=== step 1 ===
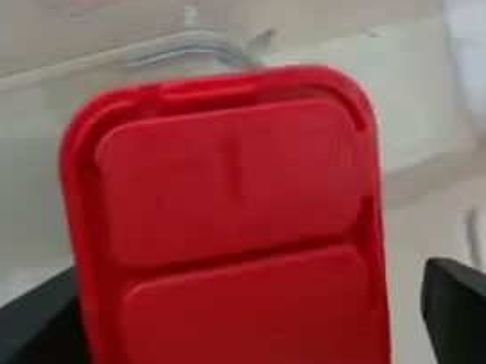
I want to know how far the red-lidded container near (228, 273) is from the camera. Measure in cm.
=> 8.4
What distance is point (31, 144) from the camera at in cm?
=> 15.6
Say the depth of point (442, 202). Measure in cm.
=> 18.9
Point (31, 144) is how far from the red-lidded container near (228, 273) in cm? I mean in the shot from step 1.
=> 9.4
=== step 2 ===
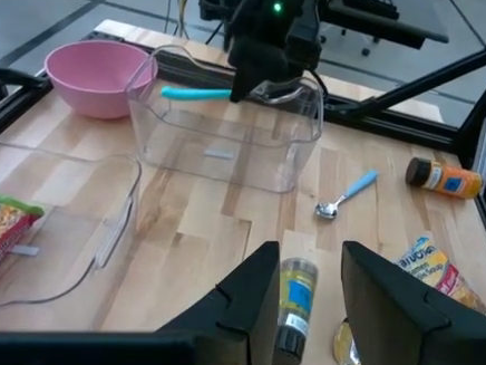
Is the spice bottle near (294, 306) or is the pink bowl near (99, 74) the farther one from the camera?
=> pink bowl
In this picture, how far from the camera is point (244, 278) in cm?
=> 7.9
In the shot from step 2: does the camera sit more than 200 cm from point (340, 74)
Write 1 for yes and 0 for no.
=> 1
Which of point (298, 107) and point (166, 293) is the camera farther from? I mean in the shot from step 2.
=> point (298, 107)
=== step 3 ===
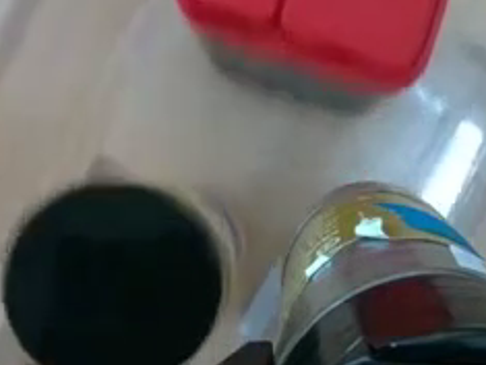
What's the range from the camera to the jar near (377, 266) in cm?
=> 9.9
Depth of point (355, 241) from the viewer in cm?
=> 11.5
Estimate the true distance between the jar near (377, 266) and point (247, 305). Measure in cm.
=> 16.2
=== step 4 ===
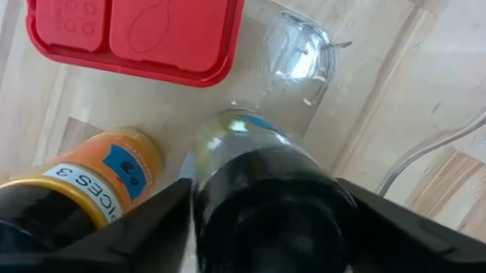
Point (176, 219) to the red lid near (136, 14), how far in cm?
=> 6.2
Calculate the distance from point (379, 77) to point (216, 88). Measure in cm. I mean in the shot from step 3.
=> 9.6
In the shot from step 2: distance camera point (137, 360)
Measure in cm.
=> 3.6
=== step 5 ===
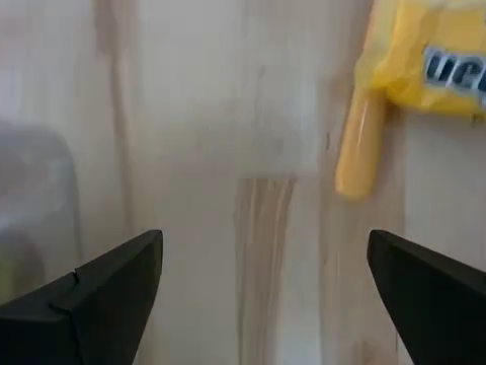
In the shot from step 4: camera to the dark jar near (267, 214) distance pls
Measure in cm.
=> 7.5
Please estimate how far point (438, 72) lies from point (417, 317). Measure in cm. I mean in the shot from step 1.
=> 7.9
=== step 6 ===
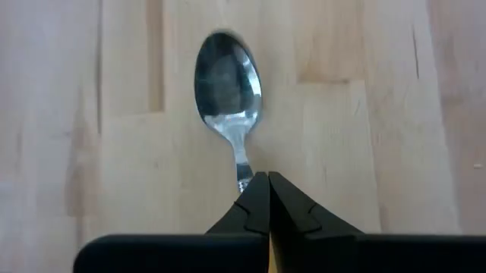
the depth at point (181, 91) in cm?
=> 16.1
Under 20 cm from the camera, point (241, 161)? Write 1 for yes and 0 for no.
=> 1
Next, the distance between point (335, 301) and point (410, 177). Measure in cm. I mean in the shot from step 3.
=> 16.8
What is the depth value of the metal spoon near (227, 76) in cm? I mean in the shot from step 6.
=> 14.3
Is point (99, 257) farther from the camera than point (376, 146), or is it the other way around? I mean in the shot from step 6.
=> point (376, 146)
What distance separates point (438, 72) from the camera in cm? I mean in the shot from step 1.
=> 18.2
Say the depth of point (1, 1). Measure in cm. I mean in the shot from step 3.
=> 26.1
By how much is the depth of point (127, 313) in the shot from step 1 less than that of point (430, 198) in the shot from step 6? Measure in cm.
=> 6.7
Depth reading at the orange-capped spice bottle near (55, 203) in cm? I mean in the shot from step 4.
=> 9.2
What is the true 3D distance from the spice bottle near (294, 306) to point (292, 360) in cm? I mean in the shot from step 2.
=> 4.8
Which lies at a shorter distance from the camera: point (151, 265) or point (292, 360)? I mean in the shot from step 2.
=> point (292, 360)
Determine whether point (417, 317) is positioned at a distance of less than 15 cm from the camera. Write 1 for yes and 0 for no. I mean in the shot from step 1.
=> 0
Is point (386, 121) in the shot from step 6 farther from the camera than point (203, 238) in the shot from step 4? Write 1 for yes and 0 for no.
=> 1
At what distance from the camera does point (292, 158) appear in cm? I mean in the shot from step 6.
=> 15.4
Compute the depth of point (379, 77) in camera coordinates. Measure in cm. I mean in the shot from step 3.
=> 17.1
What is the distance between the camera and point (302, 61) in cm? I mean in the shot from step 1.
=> 17.1
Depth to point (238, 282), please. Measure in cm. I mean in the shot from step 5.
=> 17.4
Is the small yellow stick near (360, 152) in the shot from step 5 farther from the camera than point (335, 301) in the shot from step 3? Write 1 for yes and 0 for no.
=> 1
